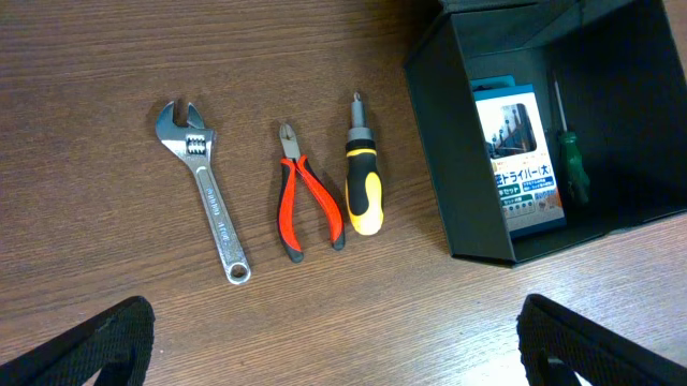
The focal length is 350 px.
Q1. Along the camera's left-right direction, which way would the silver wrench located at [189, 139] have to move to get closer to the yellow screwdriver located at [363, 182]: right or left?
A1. right

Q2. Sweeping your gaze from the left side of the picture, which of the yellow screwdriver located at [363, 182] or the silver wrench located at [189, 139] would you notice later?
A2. the yellow screwdriver

